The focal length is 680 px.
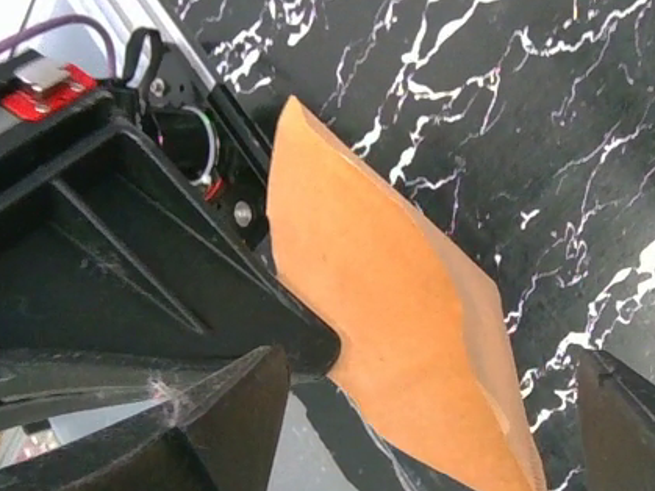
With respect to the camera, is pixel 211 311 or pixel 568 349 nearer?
pixel 211 311

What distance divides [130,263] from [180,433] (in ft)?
0.256

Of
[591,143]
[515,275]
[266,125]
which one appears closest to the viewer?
[591,143]

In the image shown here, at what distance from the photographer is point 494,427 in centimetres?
17.0

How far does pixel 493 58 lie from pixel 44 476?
1.279 ft

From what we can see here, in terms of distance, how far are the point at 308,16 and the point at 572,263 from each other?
27.4 cm

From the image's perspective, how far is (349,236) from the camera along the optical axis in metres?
0.187

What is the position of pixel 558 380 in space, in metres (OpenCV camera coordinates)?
(0.144, 0.085, 0.404)

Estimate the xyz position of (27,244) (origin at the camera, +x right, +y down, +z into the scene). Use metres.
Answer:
(-0.065, 0.000, 0.167)

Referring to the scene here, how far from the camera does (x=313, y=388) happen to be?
557 millimetres

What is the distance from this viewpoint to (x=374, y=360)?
0.601 feet

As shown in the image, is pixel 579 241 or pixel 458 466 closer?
pixel 458 466

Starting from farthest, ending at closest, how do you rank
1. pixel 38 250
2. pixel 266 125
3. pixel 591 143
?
pixel 266 125 > pixel 591 143 > pixel 38 250

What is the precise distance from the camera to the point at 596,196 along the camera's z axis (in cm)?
37.9

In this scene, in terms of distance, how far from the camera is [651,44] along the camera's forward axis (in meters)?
0.349

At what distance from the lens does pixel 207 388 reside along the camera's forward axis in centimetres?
11.8

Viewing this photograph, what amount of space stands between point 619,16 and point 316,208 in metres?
0.261

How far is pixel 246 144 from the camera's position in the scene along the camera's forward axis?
58.3cm

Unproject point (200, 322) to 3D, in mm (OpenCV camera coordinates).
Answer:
(-30, 19, 172)

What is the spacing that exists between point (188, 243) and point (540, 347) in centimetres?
29.2

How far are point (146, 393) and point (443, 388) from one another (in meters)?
0.073

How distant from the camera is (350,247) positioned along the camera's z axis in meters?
0.187
